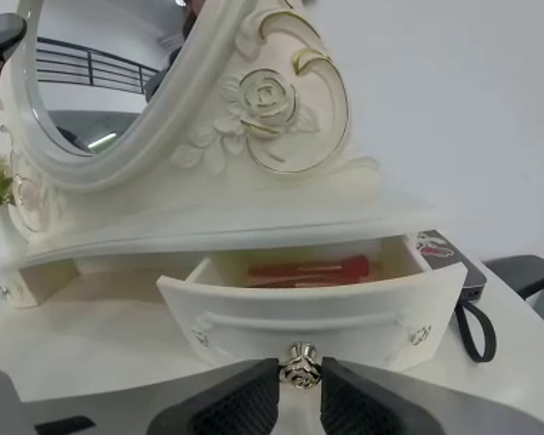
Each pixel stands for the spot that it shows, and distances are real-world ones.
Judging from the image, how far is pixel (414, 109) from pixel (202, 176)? Roughly 268 mm in a straight line.
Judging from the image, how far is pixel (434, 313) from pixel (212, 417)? Roughly 123 mm in a straight line.
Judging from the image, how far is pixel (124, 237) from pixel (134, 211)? Roughly 148 mm in a straight line.
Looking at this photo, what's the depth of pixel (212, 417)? Its depth is about 52 mm.
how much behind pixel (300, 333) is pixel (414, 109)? 117 mm farther.
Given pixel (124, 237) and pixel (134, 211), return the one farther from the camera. My answer is pixel (134, 211).
